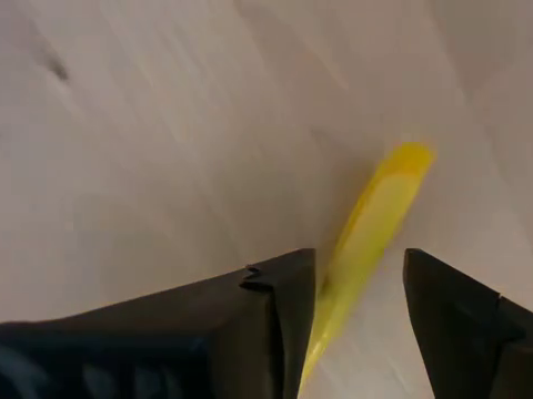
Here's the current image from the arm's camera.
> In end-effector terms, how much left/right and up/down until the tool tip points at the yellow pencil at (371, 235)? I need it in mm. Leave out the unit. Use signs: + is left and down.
-6, -9
